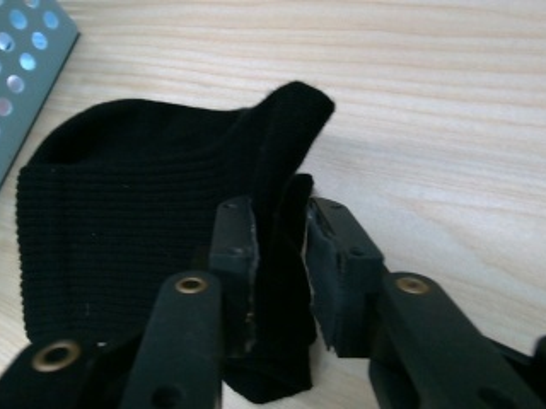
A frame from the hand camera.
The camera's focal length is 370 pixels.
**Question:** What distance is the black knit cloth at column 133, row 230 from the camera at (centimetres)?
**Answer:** It's roughly 16.0 centimetres from the lens.

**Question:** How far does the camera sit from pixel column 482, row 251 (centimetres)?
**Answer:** It's roughly 14.5 centimetres from the lens.

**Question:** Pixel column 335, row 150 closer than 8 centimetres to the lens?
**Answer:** No.

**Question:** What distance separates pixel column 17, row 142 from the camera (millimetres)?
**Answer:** Approximately 205 millimetres.

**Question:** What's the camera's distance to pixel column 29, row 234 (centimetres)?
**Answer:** Around 16.5 centimetres.

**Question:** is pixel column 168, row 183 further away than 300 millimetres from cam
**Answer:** No.

